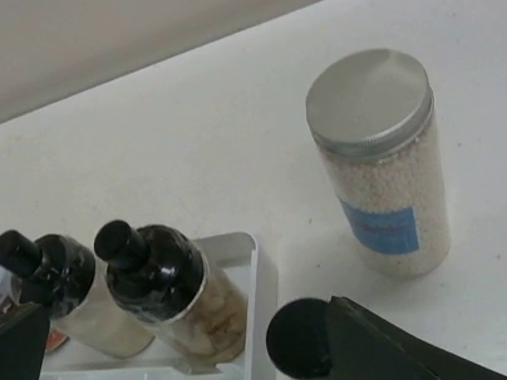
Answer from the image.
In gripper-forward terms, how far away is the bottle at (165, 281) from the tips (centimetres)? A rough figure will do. Approximately 9 cm
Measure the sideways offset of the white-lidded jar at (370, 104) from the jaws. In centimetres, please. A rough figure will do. Right: 8 cm
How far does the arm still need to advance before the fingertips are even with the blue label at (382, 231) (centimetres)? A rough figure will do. Approximately 11 cm
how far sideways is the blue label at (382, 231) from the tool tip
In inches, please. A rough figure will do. Right: 4 in
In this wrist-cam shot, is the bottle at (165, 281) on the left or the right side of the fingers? Left
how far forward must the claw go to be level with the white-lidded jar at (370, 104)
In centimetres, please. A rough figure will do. Approximately 12 cm
